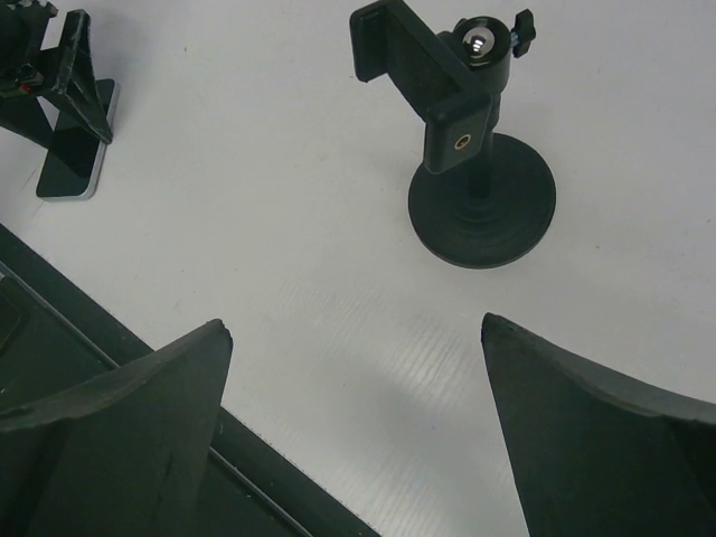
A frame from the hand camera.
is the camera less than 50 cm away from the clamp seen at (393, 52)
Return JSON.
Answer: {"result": true}
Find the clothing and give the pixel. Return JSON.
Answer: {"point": null}
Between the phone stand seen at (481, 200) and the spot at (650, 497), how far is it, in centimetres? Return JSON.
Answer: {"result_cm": 28.2}
